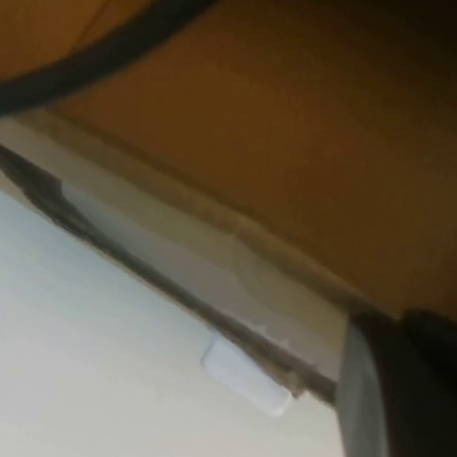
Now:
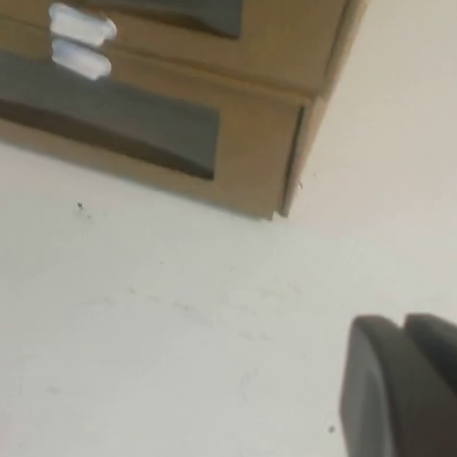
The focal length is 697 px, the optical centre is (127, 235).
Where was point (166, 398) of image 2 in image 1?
out of view
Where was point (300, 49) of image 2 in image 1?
out of view
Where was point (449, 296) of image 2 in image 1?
out of view
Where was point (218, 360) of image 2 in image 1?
out of view
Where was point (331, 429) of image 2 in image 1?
out of view
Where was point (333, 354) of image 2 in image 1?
out of view
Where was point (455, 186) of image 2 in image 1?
out of view
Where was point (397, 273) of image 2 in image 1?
out of view
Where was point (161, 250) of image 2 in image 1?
hidden
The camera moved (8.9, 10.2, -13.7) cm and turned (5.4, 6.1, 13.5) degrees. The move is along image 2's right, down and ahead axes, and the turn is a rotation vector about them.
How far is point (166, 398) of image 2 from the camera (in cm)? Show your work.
Same point in image 1: out of view, so can't triangulate
Depth by eye: about 46.6 cm
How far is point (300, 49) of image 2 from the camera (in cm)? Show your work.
Same point in image 1: out of view, so can't triangulate
Depth by eye: about 34.8 cm
